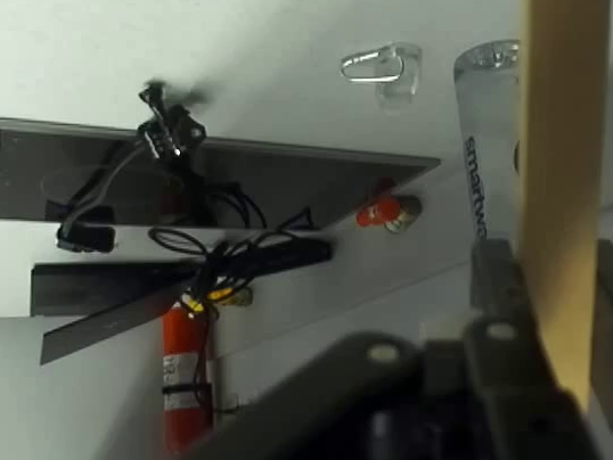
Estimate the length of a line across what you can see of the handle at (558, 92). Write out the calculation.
Real span ≈ 1.4 cm
Edges: (521, 91), (606, 94)
Span in the image = √((606 − 521)² + (94 − 91)²) = 85 px
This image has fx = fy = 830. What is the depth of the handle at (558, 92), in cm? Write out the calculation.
Distance from the camera = focal length × real span ÷ span in the image = 830 × 1.4 ÷ 85 = 13.7 cm
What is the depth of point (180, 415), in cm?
160.5
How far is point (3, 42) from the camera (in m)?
0.60
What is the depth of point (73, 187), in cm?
89.9
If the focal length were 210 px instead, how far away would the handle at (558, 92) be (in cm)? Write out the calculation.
Distance from the camera = focal length × real span ÷ span in the image = 210 × 1.4 ÷ 85 = 3.5 cm
